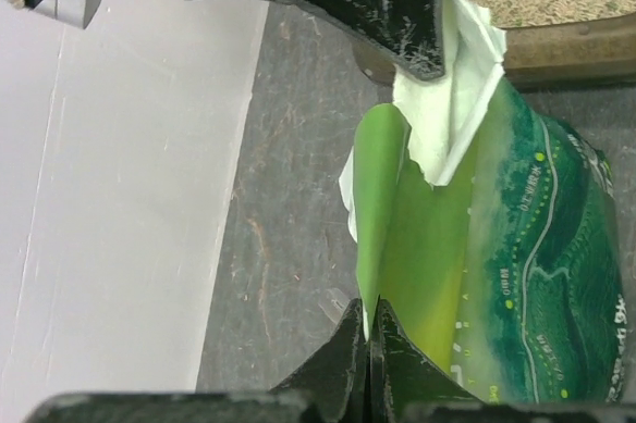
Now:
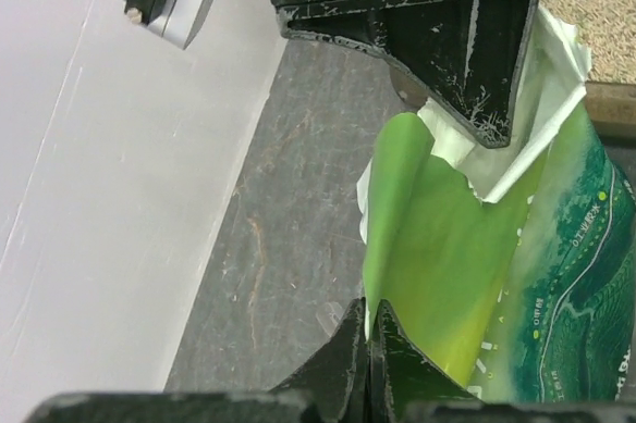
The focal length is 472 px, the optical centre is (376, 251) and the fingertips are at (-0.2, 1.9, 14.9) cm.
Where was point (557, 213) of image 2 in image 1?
[498, 184]
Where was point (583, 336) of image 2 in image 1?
[563, 296]
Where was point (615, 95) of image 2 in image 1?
[564, 36]
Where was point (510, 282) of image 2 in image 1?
[467, 259]
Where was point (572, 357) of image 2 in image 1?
[556, 318]
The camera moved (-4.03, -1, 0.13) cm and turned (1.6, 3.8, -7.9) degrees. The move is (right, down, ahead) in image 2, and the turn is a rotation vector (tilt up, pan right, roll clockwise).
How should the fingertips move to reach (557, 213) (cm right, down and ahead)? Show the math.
Same point in image 1: (498, 184)
Lens distortion: small
With the camera's turn undone = (498, 184) rotated by (-1.6, -3.8, 7.9) degrees = (472, 213)
Shift in x = 472 − 557 = -85 px
Pixels from centre = 472 − 376 = 96 px
Depth = (focal length × move right − pixels from centre × move ahead) ÷ shift = (472 × (-4.03) − 96 × 0.13) ÷ (-85) = (-1902.16 − 12.48) ÷ (-85) = -1914.64 ÷ (-85) = 22.5 cm
Right of the camera = (x − centre x) × depth ÷ focal length = (557 − 376) × 22.5 ÷ 472 = 8.6 cm
Down from the camera = (y − centre y) × depth ÷ focal length = (213 − 251) × 22.5 ÷ 472 = -1.8 cm
Offset = (right, down, depth) − fingertips = (8.6, -1.8, 22.5) − (-0.2, 1.9, 14.9) = (8.8, -3.7, 7.6) cm
Between the fingers? no
